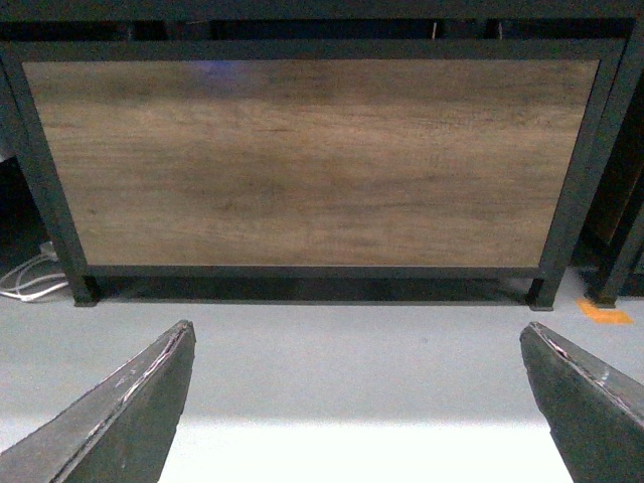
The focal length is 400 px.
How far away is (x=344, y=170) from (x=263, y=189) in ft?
0.51

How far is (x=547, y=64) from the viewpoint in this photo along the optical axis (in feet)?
2.08

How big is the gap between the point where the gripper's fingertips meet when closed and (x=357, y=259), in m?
0.73

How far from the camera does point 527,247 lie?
31.74 inches

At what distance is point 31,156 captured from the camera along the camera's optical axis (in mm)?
730

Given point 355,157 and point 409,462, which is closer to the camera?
point 409,462

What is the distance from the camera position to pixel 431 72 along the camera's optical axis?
2.100 ft

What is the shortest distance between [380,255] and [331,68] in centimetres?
36.8

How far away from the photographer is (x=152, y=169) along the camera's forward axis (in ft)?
2.40

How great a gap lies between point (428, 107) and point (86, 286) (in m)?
0.81

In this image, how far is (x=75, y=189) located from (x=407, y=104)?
0.63 metres

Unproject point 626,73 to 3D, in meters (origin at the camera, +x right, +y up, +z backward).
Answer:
(0.491, 0.279, -0.640)

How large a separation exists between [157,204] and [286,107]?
31.6 centimetres

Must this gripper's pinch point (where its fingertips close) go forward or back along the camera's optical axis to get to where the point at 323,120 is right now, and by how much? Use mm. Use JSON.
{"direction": "forward", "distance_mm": 580}

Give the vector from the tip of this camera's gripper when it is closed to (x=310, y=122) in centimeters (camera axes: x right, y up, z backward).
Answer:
(-2.7, 23.4, -58.2)

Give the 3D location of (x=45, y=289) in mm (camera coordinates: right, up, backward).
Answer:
(-669, -103, -963)

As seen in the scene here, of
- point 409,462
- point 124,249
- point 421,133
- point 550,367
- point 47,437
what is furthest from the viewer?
point 124,249

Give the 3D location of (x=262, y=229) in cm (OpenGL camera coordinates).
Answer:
(-11.8, 3.3, -79.5)

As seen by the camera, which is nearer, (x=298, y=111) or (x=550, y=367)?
(x=550, y=367)

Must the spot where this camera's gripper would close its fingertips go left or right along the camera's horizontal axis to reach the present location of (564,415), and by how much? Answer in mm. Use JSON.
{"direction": "right", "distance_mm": 44}

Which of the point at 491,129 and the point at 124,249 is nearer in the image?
the point at 491,129

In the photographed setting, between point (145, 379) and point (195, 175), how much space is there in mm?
707

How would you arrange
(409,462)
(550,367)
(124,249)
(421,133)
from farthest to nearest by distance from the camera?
(124,249) > (421,133) > (409,462) > (550,367)

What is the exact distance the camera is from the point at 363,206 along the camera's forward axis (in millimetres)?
764

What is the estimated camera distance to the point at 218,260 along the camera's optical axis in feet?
2.74

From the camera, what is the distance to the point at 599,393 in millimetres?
74

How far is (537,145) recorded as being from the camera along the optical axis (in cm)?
70.0
